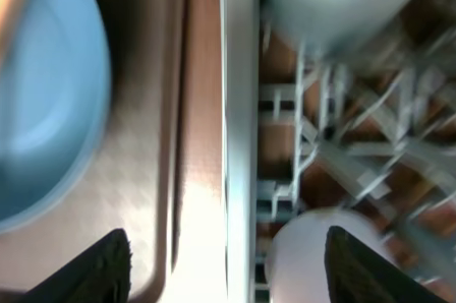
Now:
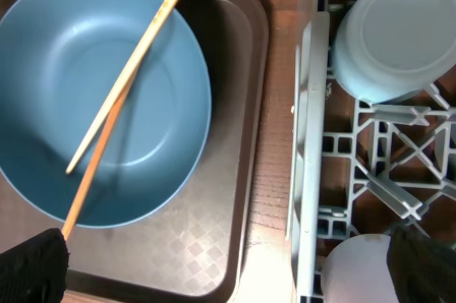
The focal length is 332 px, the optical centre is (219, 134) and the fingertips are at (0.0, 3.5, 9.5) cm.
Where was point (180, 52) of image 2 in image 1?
out of view
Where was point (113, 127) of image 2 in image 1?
out of view
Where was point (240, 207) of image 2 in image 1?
[164, 192]
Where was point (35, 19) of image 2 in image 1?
out of view
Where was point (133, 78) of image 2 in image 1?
[10, 29]
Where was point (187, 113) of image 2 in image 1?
[87, 73]
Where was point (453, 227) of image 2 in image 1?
[410, 193]
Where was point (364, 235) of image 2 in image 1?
[314, 211]
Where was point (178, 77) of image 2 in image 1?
[68, 25]
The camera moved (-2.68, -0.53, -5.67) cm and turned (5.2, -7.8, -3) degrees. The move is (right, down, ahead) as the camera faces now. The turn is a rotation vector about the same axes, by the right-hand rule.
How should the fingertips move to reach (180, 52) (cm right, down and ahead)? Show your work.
In image 1: out of view, so can't triangulate
Depth ≈ 26.9 cm
Right of the camera = (x − centre x) × depth / focal length = (180 − 219) × 26.9 / 332 = -3.2 cm
Down from the camera = (y − centre y) × depth / focal length = (52 − 134) × 26.9 / 332 = -6.6 cm
From the fingertips = (right, down, depth) − fingertips = (-3.2, -6.6, 26.9) − (0.0, 3.5, 9.5) = (-3.2, -10.1, 17.4) cm
Between the fingers? no
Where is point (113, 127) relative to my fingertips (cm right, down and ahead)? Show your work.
In image 1: out of view, so can't triangulate
Depth ≈ 27.4 cm
Right of the camera = (x − centre x) × depth / focal length = (113 − 219) × 27.4 / 332 = -8.7 cm
Down from the camera = (y − centre y) × depth / focal length = (127 − 134) × 27.4 / 332 = -0.6 cm
From the fingertips = (right, down, depth) − fingertips = (-8.7, -0.6, 27.4) − (0.0, 3.5, 9.5) = (-8.7, -4.1, 17.9) cm
Between the fingers? no
